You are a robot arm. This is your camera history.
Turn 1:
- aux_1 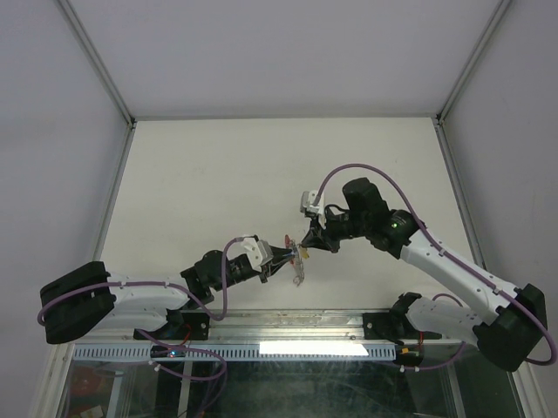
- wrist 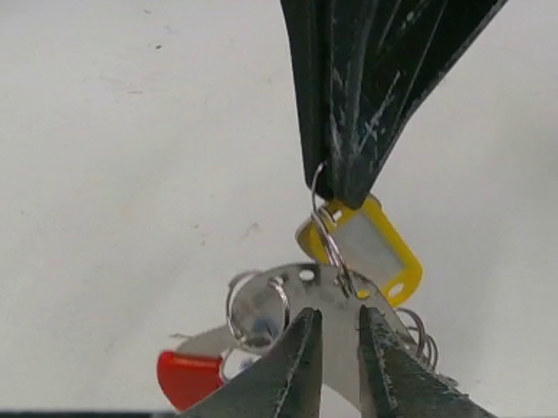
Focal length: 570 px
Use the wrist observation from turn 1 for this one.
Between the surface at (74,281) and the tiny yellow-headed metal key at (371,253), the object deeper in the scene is the surface at (74,281).
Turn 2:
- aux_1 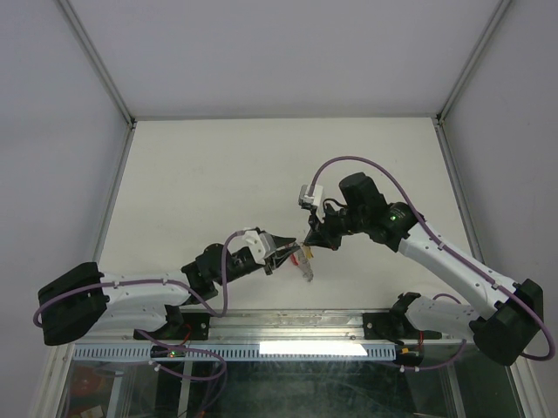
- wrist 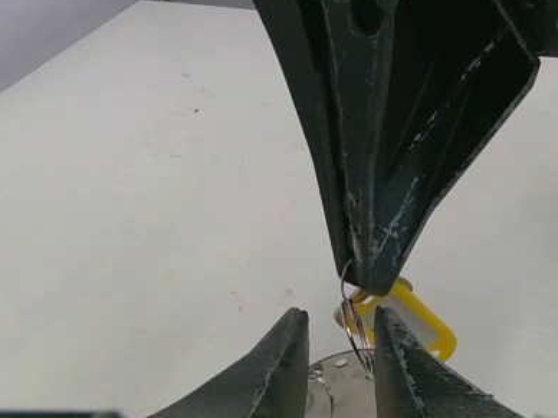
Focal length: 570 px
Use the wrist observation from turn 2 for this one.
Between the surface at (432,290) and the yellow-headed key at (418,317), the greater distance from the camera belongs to the surface at (432,290).
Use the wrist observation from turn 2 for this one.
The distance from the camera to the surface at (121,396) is 35.3cm.
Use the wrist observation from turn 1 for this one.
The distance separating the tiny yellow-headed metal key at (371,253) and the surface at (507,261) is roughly 19.9cm.
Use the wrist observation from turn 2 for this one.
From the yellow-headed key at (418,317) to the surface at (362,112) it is 7.5cm.
